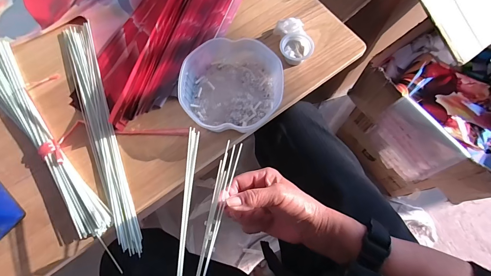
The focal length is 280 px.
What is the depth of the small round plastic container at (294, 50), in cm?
46.8
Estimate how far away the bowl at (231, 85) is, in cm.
43.6
